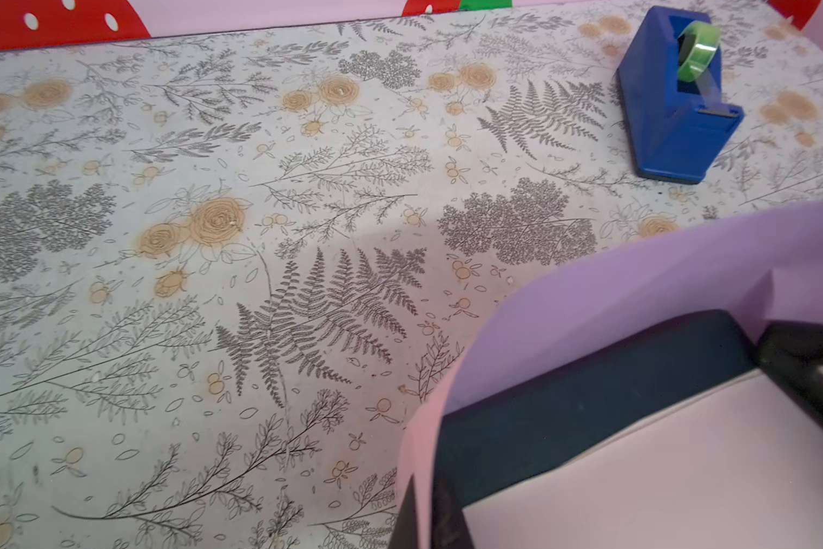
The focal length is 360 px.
What is the lateral distance, with direction, from the gripper tips to the box located at 574,419 (cm)? No need to be exact. Format: JSON Use signs: + is right.
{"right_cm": 5}
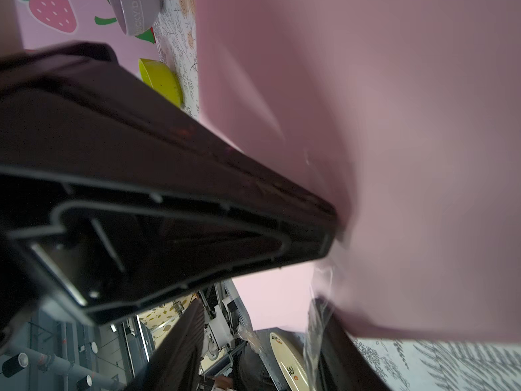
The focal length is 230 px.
What is the lateral distance, with direction, from the gripper tips to the yellow-green bowl located at 162,80 (cm)? No need to be exact. Format: JSON Positive means right.
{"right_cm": -16}
